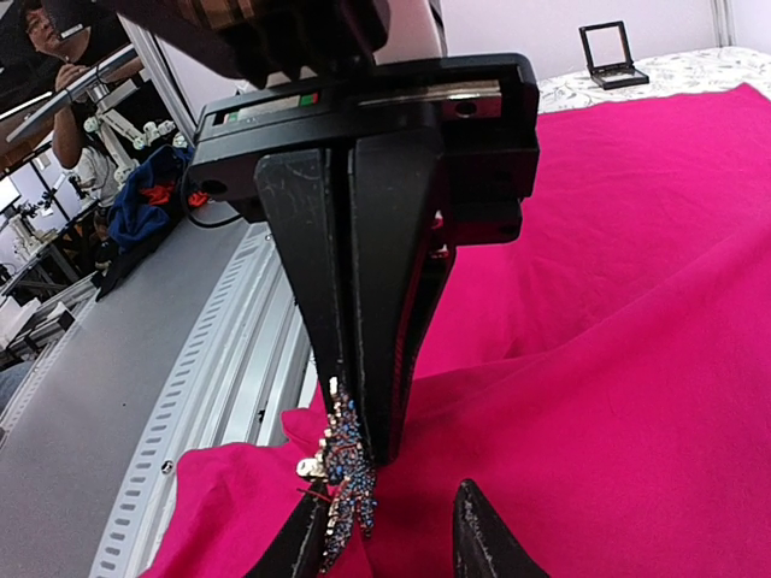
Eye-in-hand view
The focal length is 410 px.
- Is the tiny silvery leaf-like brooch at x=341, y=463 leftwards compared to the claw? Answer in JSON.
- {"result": true}
